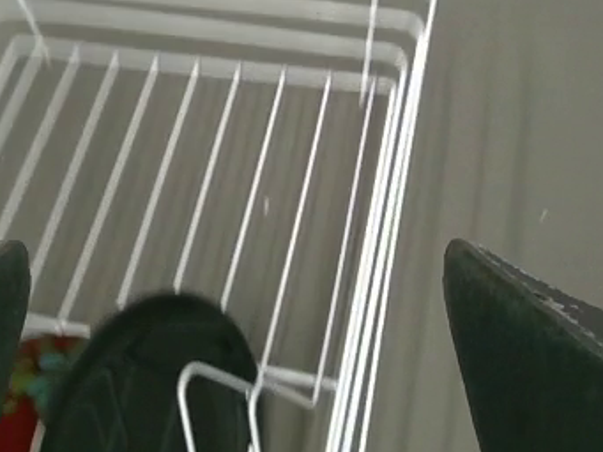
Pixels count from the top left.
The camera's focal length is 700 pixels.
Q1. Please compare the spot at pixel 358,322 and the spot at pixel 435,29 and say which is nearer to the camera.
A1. The spot at pixel 358,322, I think.

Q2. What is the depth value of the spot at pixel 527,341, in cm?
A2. The spot at pixel 527,341 sits about 11.0 cm away.

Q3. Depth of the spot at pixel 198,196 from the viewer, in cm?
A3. It's 44.7 cm away.

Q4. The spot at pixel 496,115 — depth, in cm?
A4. About 45.9 cm.

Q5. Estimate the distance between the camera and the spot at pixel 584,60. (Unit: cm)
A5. Close to 47.1 cm.

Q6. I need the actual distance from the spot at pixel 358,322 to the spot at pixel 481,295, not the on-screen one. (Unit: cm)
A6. About 28.1 cm.

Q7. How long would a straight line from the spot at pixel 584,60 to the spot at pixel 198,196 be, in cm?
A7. Looks like 27.4 cm.

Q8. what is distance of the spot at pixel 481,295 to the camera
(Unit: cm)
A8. It's about 13.0 cm away.

